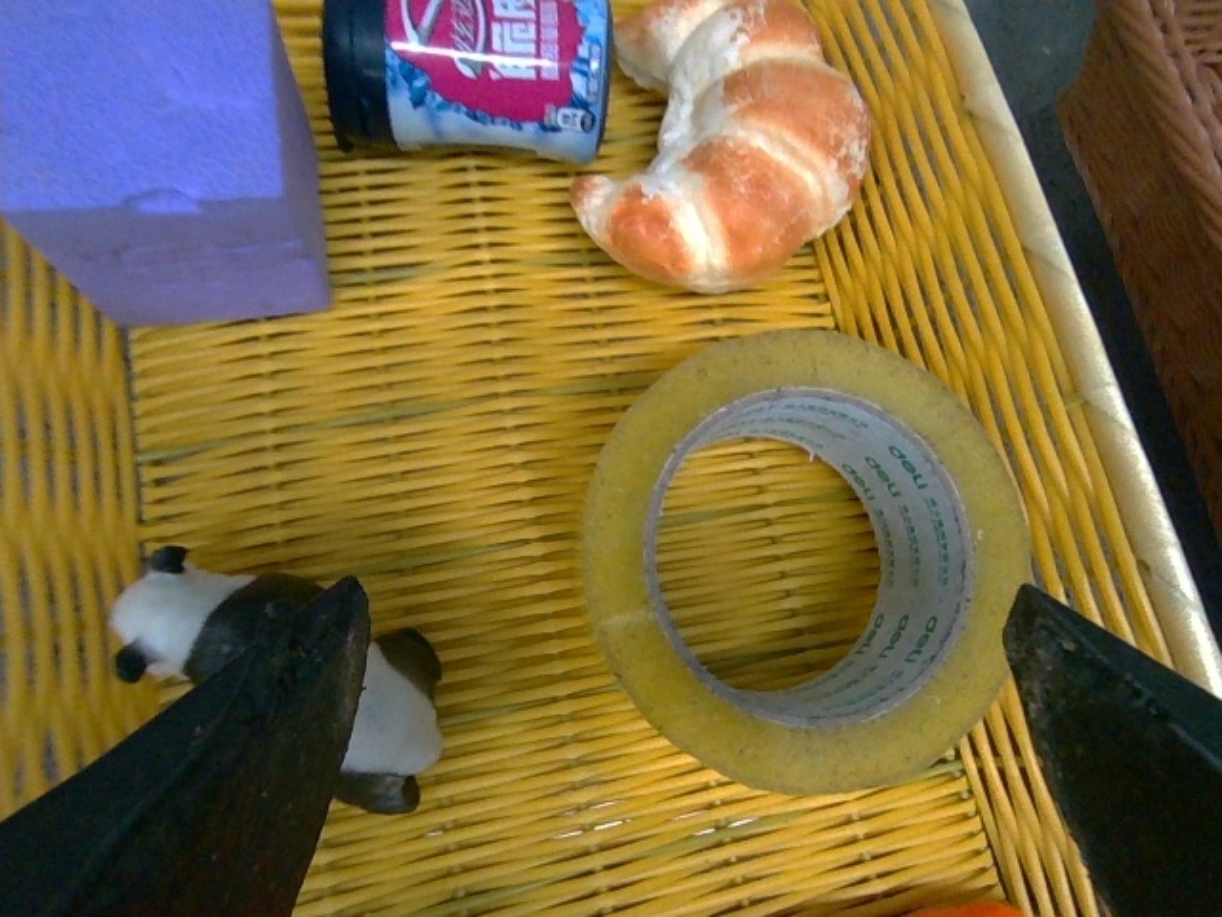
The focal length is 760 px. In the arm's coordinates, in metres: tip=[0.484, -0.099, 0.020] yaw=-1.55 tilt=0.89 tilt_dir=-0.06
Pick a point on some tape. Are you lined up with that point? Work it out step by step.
Tape: at (871, 721)
Where the gripper would land if it went straight down: (615, 668)
Gap right in the picture ≈ 0.060 m
Gap up in the picture ≈ -0.010 m
Picture right, in the arm's axes = (cos(yaw), sin(yaw)) = (cos(-1.55), sin(-1.55)) = (0.021, -1.000)
Picture up, in the arm's axes = (-sin(yaw), cos(yaw)) = (1.000, 0.021)
Move = gap right × picture right + gap up × picture up = 0.060 × (0.021, -1.000) + (-0.010) × (1.000, 0.021) = (-0.009, -0.060) m
Target = tip + move = (0.484, -0.099) + (-0.009, -0.060) = (0.475, -0.159) m
Distance to move = √((-0.009)² + (-0.060)²) = 0.061 m
Lined up (within 0.02 m)? 0.061 ≥ 0.02, so no
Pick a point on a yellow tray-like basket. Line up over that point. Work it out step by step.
Yellow tray-like basket: at (405, 438)
Where the gripper would land if it went straight down: (615, 668)
Gap right in the picture ≈ -0.059 m
Gap up in the picture ≈ 0.068 m
Picture right, in the arm's axes = (cos(yaw), sin(yaw)) = (cos(-1.55), sin(-1.55)) = (0.021, -1.000)
Picture up, in the arm's axes = (-sin(yaw), cos(yaw)) = (1.000, 0.021)
Move = gap right × picture right + gap up × picture up = -0.059 × (0.021, -1.000) + 0.068 × (1.000, 0.021) = (0.067, 0.060) m
Target = tip + move = (0.484, -0.099) + (0.067, 0.060) = (0.551, -0.039) m
Distance to move = √(0.067² + 0.060²) = 0.090 m
Lined up before moving (within 0.02 m)? 0.090 ≥ 0.02, so no
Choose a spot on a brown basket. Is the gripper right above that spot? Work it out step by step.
Brown basket: at (1142, 104)
Where the gripper would land if it went straight down: (615, 668)
Gap right in the picture ≈ 0.161 m
Gap up in the picture ≈ 0.174 m
Picture right, in the arm's axes = (cos(yaw), sin(yaw)) = (cos(-1.55), sin(-1.55)) = (0.021, -1.000)
Picture up, in the arm's axes = (-sin(yaw), cos(yaw)) = (1.000, 0.021)
Move = gap right × picture right + gap up × picture up = 0.161 × (0.021, -1.000) + 0.174 × (1.000, 0.021) = (0.177, -0.157) m
Target = tip + move = (0.484, -0.099) + (0.177, -0.157) = (0.661, -0.256) m
Distance to move = √(0.177² + (-0.157)²) = 0.237 m
Lined up (within 0.02 m)? 0.237 ≥ 0.02, so no
